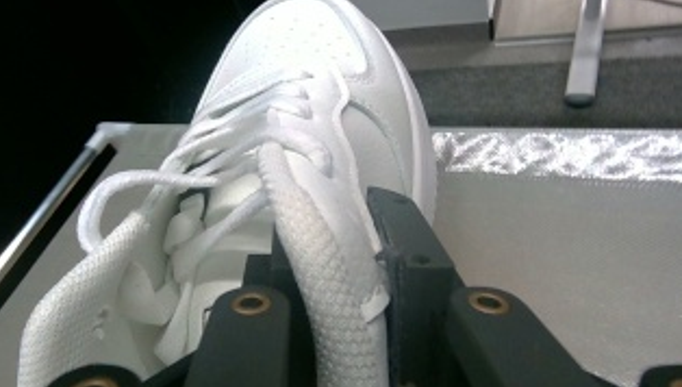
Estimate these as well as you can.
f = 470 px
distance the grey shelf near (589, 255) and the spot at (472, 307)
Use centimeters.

Roughly 14.2 cm

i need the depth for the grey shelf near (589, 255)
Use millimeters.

Roughly 191 mm

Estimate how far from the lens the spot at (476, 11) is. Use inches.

Roughly 61.3 in

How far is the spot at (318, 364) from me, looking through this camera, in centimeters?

Roughly 7.8 cm

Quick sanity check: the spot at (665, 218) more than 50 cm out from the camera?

Nope

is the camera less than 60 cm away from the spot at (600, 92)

Nope

